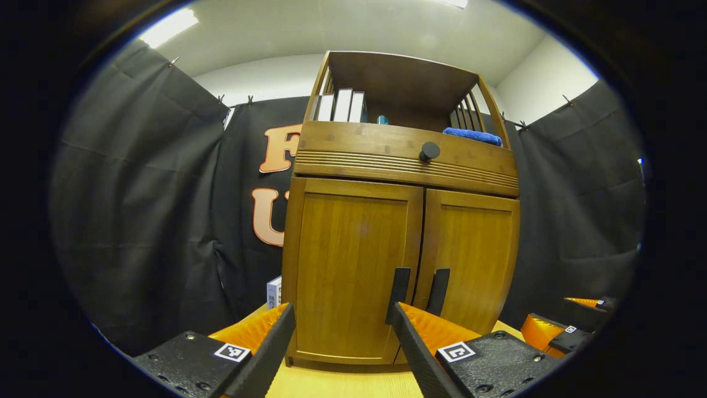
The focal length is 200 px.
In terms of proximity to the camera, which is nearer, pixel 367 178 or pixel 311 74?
pixel 367 178

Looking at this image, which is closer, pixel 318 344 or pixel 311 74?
pixel 318 344

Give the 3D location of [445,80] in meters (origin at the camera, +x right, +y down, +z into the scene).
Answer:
(0.349, -0.514, 0.570)

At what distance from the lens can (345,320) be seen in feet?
1.12

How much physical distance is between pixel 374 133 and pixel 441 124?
23.19 inches

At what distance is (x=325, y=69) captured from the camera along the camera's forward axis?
1.640ft

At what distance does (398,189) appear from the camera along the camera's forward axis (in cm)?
38.1

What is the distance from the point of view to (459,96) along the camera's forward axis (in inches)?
25.40

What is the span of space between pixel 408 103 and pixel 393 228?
710 millimetres

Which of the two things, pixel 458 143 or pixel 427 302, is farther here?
pixel 458 143

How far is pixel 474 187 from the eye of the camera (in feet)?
1.23

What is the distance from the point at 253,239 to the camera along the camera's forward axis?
2.987 feet

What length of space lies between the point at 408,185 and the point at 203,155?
1037mm

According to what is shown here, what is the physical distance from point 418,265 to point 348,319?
19.3cm

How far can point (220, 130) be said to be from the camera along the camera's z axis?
959mm

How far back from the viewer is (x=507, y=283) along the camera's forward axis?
341mm

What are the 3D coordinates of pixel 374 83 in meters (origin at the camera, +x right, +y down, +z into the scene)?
(0.089, -0.524, 0.669)

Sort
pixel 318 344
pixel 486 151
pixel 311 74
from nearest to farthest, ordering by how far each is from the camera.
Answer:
1. pixel 318 344
2. pixel 486 151
3. pixel 311 74

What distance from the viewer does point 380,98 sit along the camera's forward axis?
0.77m

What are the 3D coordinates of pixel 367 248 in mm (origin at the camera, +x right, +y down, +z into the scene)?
(26, 106, 366)

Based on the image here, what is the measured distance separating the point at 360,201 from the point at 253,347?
0.33 metres

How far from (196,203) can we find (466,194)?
109.6 cm

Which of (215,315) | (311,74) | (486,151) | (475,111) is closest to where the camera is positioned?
(486,151)
